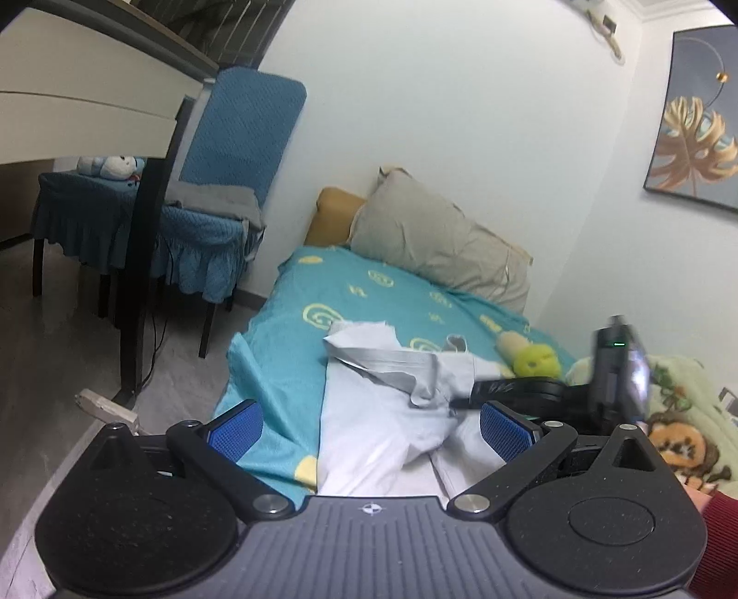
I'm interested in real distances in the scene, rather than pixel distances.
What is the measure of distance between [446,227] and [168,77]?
37.03 inches

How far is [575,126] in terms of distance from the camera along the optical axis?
1154mm

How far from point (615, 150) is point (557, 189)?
42.2cm

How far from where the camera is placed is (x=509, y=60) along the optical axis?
103.5cm

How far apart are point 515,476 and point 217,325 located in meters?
1.22

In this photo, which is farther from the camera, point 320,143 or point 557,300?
point 557,300

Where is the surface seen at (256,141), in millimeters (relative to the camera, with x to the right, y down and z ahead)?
(-417, -642, 1077)

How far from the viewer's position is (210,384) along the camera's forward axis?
880mm

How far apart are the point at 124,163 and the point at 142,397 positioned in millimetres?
759

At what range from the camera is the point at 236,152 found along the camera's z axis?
3.518 feet

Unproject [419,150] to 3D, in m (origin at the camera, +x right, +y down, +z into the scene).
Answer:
(0.178, -0.631, 1.175)

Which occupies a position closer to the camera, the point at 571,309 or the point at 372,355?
the point at 372,355

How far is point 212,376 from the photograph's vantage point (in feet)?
2.99

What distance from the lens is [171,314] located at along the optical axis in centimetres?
106.4

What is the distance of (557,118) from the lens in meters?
1.14

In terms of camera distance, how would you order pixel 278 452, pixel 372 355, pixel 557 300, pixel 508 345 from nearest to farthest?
pixel 278 452 → pixel 372 355 → pixel 508 345 → pixel 557 300

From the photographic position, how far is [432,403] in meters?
0.38

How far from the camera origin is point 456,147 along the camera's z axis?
117.9 cm

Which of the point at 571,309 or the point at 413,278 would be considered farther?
the point at 571,309

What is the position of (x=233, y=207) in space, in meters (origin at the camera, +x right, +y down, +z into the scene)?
(-0.410, -0.329, 0.925)

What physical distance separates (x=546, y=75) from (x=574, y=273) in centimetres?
90.5

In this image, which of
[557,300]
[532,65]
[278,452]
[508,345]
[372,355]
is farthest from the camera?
[557,300]

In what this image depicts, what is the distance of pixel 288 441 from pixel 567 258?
152.2 centimetres
